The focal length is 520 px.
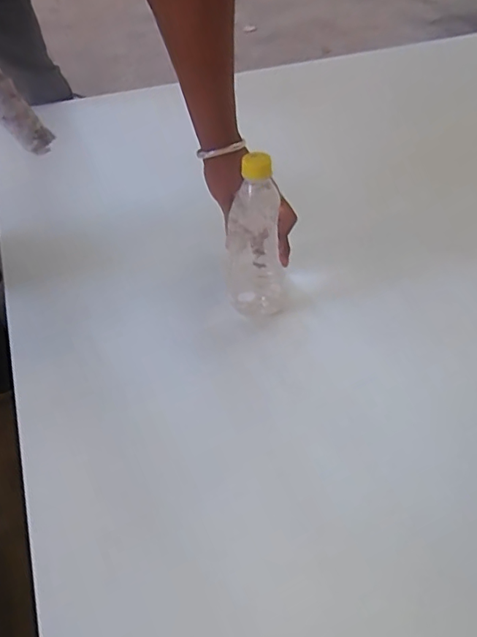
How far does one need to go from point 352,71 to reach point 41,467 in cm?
97.6

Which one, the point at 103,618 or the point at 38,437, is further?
the point at 38,437

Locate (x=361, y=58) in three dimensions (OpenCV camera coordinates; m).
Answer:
(0.255, -0.537, 1.073)

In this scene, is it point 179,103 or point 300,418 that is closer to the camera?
point 300,418

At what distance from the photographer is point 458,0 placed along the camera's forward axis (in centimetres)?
181.3

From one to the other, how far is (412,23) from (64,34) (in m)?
1.119

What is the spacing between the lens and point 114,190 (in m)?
0.848

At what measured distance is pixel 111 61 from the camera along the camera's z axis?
1.564m

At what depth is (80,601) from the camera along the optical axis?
17.10 inches

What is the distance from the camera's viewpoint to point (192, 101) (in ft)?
1.858

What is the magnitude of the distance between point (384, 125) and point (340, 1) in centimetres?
125.3

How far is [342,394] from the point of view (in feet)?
1.988

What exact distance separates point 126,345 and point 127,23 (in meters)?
1.477

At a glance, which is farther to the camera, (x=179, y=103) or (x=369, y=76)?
(x=369, y=76)

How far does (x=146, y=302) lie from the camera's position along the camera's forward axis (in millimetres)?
680

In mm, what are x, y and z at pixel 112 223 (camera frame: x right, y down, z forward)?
(-190, -144, 784)

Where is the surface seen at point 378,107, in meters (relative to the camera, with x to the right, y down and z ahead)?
(0.291, -0.441, 1.083)

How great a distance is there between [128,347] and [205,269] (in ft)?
0.522

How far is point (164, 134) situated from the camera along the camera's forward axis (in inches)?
34.59

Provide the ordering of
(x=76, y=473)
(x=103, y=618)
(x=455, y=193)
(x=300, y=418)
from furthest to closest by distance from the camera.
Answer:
1. (x=455, y=193)
2. (x=300, y=418)
3. (x=76, y=473)
4. (x=103, y=618)

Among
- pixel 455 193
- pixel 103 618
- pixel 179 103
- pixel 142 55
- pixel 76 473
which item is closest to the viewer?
pixel 103 618

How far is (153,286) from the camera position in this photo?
70.1cm

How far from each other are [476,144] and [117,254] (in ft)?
2.490
